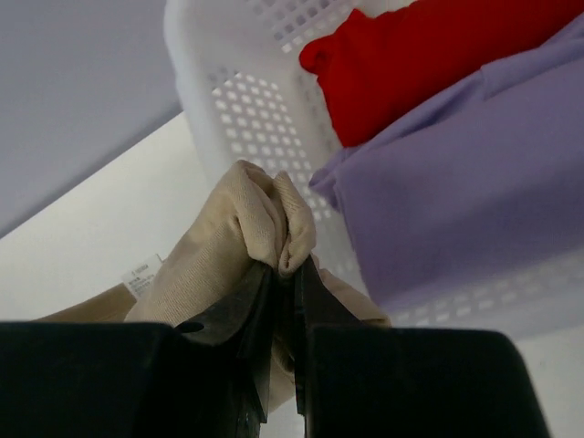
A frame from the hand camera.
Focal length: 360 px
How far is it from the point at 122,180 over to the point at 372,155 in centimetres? 29.6
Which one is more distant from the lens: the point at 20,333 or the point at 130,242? point at 130,242
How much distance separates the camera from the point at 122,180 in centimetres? 39.0
